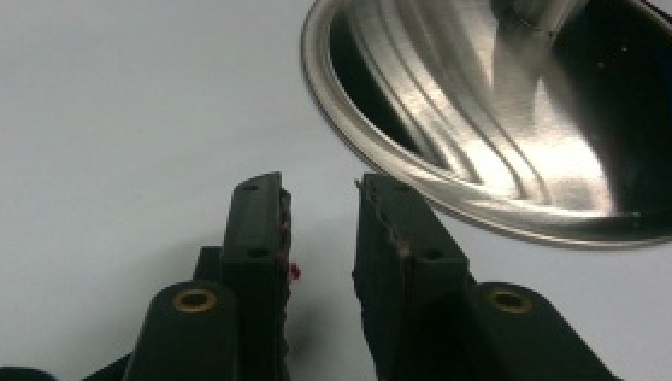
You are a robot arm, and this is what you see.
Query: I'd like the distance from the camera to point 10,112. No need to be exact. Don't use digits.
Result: six inches
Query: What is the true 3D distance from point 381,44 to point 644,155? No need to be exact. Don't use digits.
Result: three inches
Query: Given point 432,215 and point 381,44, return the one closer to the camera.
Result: point 432,215
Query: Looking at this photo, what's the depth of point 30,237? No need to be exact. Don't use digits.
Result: five inches
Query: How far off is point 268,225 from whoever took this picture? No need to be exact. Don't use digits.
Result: three inches
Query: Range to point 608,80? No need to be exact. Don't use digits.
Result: seven inches
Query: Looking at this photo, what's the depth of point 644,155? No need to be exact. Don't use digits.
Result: seven inches
